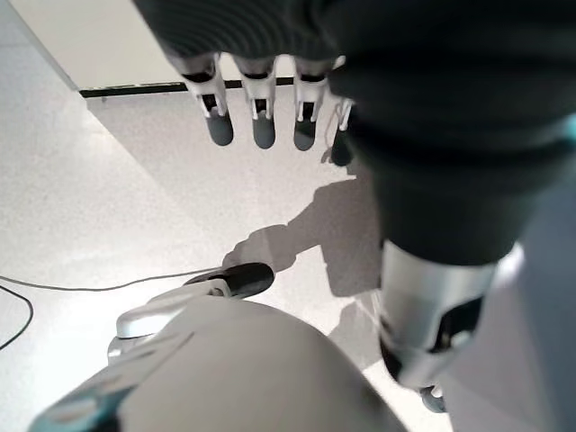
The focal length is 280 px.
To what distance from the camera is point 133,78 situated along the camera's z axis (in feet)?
2.172

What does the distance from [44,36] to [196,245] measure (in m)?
0.475

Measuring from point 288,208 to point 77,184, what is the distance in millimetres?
484

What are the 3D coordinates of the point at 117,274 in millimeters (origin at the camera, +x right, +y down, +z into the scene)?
(-359, 89, 611)

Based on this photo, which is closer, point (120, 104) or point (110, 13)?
point (110, 13)

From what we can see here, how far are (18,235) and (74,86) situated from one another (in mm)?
358

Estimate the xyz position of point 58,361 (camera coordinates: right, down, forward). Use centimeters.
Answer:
(-44.6, 25.5, 55.8)

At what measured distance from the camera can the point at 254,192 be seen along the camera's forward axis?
68.8 cm

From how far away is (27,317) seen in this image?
573 millimetres

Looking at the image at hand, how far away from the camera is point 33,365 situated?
552 mm

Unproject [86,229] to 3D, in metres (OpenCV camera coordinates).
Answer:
(-0.432, -0.011, 0.623)

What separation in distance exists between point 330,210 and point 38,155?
2.265 feet

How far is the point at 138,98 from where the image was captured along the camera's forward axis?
70.3 centimetres

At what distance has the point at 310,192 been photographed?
698mm

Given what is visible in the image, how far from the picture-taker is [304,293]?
0.659 m

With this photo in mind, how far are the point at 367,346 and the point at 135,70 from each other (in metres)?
0.824

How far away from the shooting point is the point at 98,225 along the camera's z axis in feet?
2.060

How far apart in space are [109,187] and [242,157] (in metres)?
0.316

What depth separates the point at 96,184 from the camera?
0.646 m
